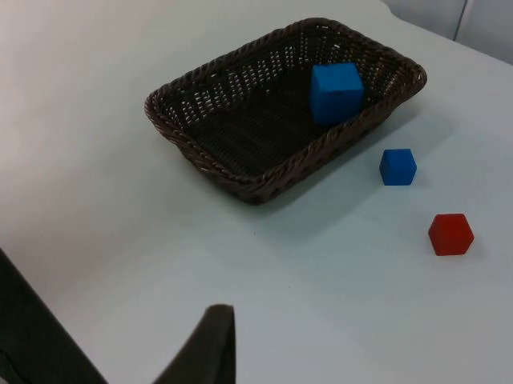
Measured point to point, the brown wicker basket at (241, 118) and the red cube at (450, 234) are 28.0 cm apart.
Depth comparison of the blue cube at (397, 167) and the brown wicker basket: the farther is the brown wicker basket.
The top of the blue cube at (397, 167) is 2.9 cm above the table.
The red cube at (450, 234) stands 2.9 cm high.
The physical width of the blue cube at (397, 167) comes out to 3.9 cm.
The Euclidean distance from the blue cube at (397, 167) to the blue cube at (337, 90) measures 11.1 cm.
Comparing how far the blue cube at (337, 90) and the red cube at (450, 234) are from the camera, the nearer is the red cube.
